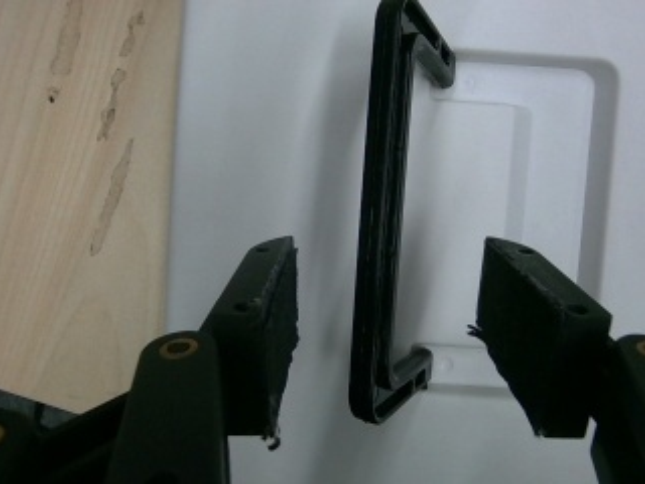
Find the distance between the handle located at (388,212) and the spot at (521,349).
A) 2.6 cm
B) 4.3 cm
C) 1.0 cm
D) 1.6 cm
B) 4.3 cm
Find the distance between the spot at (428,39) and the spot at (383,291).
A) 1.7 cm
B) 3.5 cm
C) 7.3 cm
C) 7.3 cm
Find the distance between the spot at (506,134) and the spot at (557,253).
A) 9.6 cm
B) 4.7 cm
B) 4.7 cm
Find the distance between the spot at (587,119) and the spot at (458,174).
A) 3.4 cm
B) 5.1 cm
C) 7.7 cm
B) 5.1 cm
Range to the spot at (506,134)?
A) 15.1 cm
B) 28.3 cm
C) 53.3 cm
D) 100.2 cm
A) 15.1 cm
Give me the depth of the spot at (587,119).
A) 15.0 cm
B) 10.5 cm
A) 15.0 cm
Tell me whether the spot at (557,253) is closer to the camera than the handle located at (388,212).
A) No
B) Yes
A) No
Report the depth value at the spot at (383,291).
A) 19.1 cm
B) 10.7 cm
B) 10.7 cm
